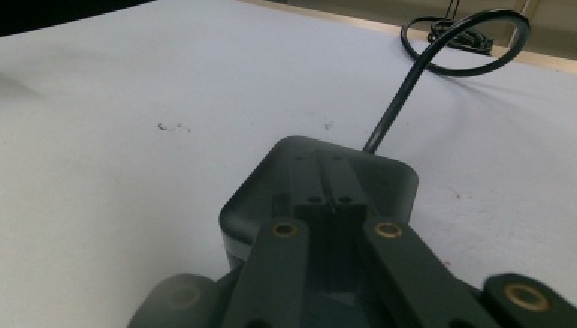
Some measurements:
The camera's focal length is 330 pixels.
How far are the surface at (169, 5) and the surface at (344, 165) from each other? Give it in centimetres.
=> around 53.3 cm
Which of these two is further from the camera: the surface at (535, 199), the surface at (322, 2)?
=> the surface at (322, 2)
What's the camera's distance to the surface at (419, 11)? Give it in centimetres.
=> around 133.5 cm
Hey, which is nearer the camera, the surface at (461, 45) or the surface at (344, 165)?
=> the surface at (344, 165)
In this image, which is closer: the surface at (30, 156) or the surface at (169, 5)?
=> the surface at (30, 156)
